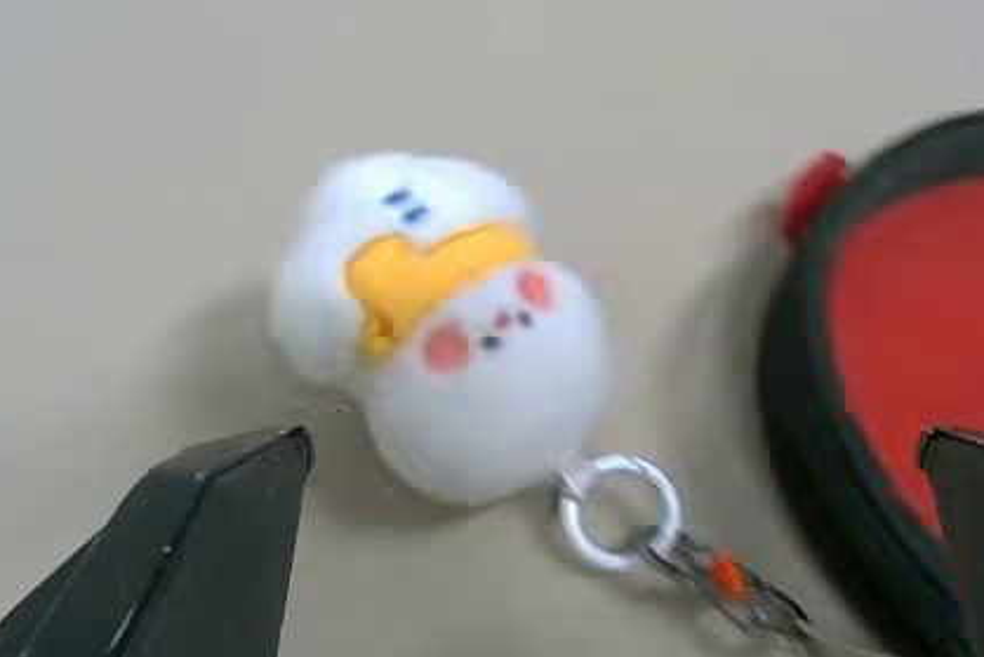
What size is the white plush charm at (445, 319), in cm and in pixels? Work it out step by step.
Actual size ≈ 7.2 cm
Edge pixels: (315, 186), (577, 454)
Size in pixels = √((577 - 315)² + (454 - 186)²) = 375 px
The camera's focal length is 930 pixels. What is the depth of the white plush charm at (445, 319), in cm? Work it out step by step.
Depth = focal length × actual size / size in pixels = 930 × 7.2 / 375 = 17.9 cm
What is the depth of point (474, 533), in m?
0.174
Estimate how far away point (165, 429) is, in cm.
18.2
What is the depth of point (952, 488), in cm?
9.8
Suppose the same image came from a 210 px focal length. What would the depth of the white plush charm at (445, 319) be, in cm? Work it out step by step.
Depth = focal length × actual size / size in pixels = 210 × 7.2 / 375 = 4.0 cm
